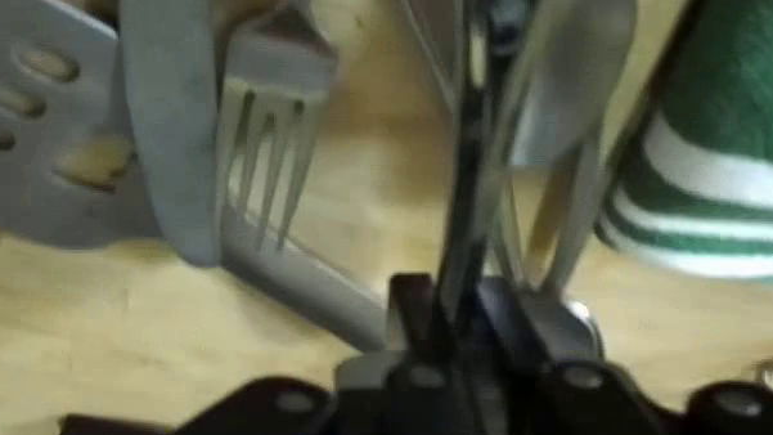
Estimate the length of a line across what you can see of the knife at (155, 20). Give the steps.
Physical span ≈ 2.0 cm
Endpoints: (120, 22), (210, 17)
Span in the image = √((210 - 120)² + (22 - 17)²) = 90 px
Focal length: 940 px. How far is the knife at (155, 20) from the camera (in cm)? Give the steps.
Distance from the camera = focal length · physical span / span in the image = 940 · 2.0 / 90 = 20.9 cm
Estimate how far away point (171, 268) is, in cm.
29.0
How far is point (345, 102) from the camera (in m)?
0.23
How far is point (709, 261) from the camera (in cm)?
23.1
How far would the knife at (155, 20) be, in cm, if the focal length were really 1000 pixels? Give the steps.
Distance from the camera = focal length · physical span / span in the image = 1000 · 2.0 / 90 = 22.2 cm
